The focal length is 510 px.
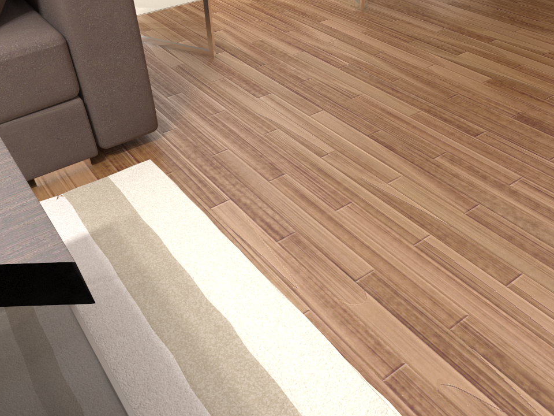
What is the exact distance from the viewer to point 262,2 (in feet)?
11.5

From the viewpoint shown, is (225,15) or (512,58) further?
(225,15)

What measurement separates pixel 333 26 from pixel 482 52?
889 millimetres

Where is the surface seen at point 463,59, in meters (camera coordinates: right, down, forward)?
(0.99, -0.79, 2.73)

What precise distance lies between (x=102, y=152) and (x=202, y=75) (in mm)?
782

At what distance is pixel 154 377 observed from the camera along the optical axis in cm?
132

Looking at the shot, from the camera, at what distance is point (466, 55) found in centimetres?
277

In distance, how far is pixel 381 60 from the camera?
2.74 metres

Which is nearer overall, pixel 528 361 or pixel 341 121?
pixel 528 361

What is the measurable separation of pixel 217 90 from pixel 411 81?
968 millimetres

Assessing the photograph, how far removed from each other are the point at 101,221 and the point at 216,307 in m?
0.59

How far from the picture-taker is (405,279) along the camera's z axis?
61.3 inches

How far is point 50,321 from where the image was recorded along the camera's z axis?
113 cm

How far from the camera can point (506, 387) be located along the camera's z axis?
1.28 metres

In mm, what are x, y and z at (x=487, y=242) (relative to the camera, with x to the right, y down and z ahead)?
(687, 112, 1670)

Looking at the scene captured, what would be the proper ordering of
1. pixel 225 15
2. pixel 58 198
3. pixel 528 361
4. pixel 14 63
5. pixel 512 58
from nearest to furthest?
1. pixel 528 361
2. pixel 14 63
3. pixel 58 198
4. pixel 512 58
5. pixel 225 15

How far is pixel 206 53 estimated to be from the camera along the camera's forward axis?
2.84 metres

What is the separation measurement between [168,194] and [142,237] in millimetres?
239

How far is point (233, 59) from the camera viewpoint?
2.81m

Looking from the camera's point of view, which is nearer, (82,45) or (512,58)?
(82,45)

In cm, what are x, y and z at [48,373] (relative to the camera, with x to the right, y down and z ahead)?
(-46, 33, 103)

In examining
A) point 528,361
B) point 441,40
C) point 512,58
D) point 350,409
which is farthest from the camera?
point 441,40

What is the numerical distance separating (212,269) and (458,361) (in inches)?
29.7
